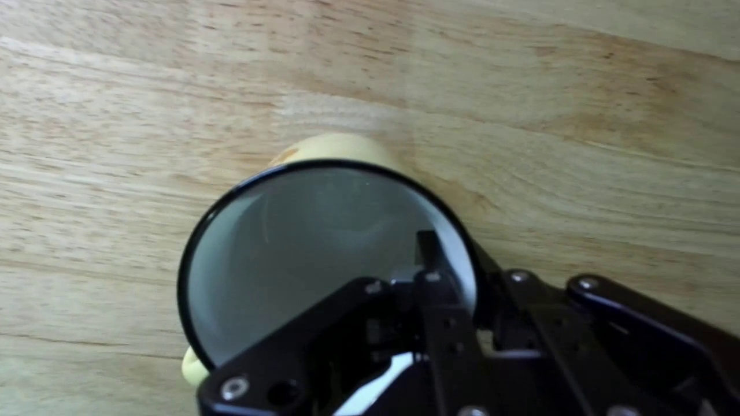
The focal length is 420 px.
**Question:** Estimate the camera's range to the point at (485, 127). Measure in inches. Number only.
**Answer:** 8.4

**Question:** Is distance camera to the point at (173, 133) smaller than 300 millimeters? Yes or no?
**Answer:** yes

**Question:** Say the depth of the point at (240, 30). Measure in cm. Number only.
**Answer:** 19.5

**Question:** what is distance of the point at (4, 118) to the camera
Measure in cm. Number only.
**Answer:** 19.6

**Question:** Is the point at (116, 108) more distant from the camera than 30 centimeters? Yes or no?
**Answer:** no

